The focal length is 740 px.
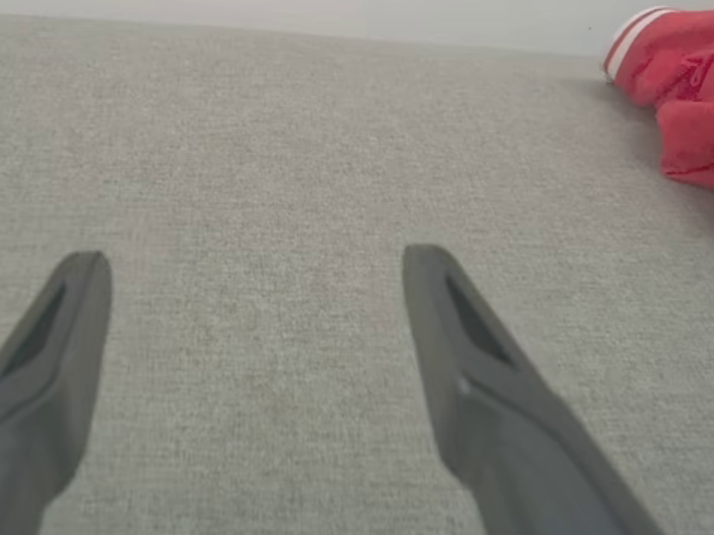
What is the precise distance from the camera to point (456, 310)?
95 millimetres

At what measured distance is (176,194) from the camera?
0.997 feet

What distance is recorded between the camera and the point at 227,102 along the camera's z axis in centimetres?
37.2

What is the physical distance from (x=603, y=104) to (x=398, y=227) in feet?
0.642

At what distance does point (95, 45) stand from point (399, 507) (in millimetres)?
329

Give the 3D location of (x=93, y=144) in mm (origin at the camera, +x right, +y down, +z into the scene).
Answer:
(-121, -57, 324)

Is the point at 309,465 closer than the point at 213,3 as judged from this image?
Yes

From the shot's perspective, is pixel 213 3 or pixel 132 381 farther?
pixel 213 3

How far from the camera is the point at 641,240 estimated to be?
0.329 meters

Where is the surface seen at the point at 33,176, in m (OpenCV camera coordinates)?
(-0.139, -0.039, 0.300)

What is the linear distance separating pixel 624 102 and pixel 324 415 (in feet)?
0.976

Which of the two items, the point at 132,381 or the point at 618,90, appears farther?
the point at 618,90

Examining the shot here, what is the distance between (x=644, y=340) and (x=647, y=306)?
0.020 metres

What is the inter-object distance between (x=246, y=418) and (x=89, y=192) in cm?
12.7

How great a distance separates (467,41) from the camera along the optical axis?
2.426ft

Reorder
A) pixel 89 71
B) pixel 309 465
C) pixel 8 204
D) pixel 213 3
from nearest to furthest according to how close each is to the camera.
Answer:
pixel 309 465, pixel 8 204, pixel 89 71, pixel 213 3

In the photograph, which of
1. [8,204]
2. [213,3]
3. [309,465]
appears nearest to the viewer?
[309,465]

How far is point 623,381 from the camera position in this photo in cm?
26.9

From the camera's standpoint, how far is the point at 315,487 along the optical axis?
22.1 cm

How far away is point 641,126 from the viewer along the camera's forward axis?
41.7cm

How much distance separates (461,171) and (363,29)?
1.351 ft

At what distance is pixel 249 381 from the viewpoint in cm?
24.2

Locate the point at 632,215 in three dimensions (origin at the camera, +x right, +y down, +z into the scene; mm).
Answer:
(122, -24, 342)
